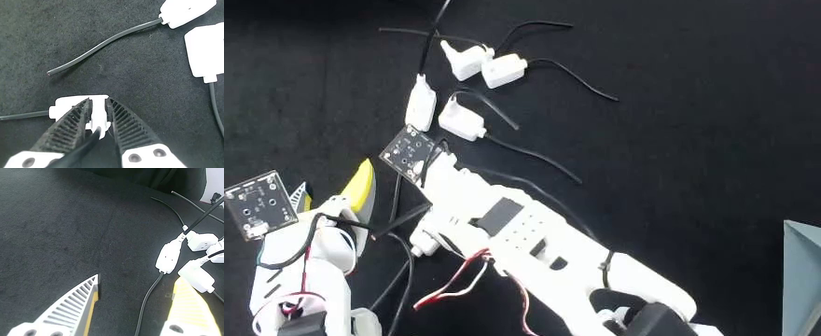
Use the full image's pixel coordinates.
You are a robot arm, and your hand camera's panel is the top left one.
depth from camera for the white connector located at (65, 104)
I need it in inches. about 5.4 inches
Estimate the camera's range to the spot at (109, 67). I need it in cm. about 16.2 centimetres
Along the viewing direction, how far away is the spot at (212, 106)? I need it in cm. about 16.6 centimetres
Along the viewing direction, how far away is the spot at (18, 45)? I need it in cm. about 15.9 centimetres
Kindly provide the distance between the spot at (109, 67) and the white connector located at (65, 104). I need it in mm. about 57 millimetres
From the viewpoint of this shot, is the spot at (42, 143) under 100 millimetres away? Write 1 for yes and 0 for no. 1
